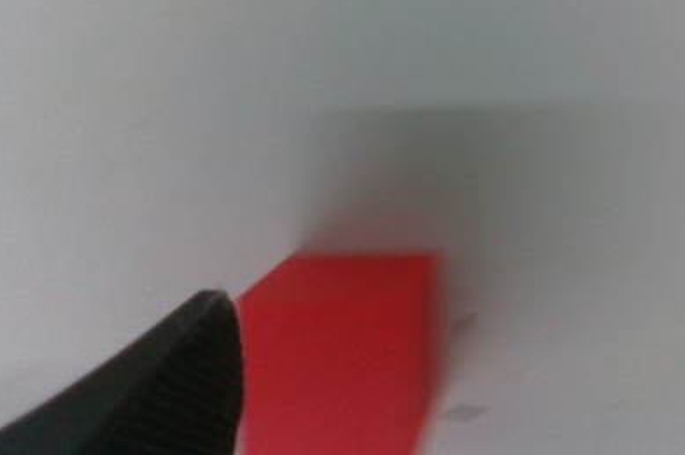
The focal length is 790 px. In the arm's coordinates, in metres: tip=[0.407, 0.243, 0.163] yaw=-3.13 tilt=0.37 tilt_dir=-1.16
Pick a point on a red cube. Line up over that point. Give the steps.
Red cube: pixel (342, 347)
Going straight down, the gripper lands at: (517, 241)
Gap right in the image: about -0.039 m
Gap up in the image: about -0.019 m
Image right, in the arm's axes = (cos(yaw), sin(yaw)) = (cos(-3.13), sin(-3.13)) = (-1.000, -0.012)
Image up, in the arm's axes = (-sin(yaw), cos(yaw)) = (0.012, -1.000)
Move = gap right * image right + gap up * image up = -0.039 * (-1.000, -0.012) + (-0.019) * (0.012, -1.000) = (0.039, 0.019) m
New position = tip + move = (0.407, 0.243) + (0.039, 0.019) = (0.446, 0.262) m
Length of the move = sqrt(0.039^2 + 0.019^2) = 0.043 m
Lined up before moving (within 0.02 m)? 0.043 >= 0.02, so no
